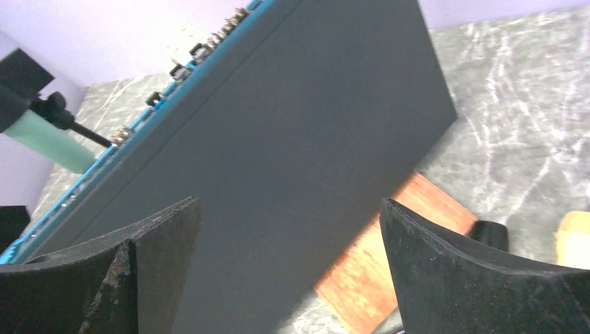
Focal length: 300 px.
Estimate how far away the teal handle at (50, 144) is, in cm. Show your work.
True size ~ 3.2 cm
Endpoints: (44, 155), (59, 129)
Size in the image = sqrt((59 - 44)**2 + (155 - 129)**2) = 30 px
Distance = focal length * true size / size in the image = 300 * 3.2 / 30 = 32.0 cm
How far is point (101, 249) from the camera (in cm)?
8.2
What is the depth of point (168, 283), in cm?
11.4
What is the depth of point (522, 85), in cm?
44.3
